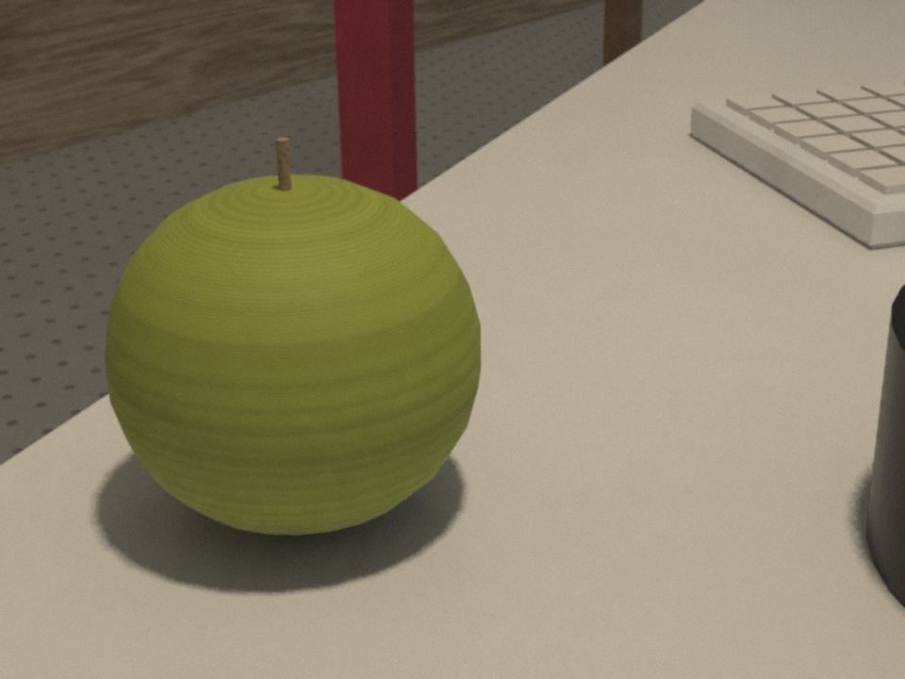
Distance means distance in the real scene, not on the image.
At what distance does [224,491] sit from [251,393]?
0.023 m

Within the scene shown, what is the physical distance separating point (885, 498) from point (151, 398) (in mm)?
142

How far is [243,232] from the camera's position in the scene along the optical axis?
0.277 metres

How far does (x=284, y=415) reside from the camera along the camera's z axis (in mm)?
269

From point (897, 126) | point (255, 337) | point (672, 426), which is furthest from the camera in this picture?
point (897, 126)

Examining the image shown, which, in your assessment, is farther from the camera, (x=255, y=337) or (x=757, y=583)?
(x=757, y=583)

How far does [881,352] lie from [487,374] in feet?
0.341

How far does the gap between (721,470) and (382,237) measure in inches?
3.96

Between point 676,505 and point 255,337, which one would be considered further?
point 676,505

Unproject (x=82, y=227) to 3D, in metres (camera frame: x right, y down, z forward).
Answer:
(-0.678, -0.205, 2.699)

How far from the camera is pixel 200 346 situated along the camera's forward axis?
0.885 feet

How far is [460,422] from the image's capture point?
0.295 meters

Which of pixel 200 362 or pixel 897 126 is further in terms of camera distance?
pixel 897 126

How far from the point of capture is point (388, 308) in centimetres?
27.5

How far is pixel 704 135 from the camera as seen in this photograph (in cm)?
55.4

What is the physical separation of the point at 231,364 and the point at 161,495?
0.067 m

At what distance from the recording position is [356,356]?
27.0 cm

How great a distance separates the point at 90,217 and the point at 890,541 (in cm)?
259.6

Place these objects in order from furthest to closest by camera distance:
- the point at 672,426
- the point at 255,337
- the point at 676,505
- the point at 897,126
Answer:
the point at 897,126 > the point at 672,426 > the point at 676,505 > the point at 255,337

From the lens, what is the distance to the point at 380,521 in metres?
0.312

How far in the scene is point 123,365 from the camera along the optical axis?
0.283 m

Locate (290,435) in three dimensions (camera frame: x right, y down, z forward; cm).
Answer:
(-3.0, 1.8, 27.0)

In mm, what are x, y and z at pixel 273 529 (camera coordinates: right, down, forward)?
(-35, 38, 291)
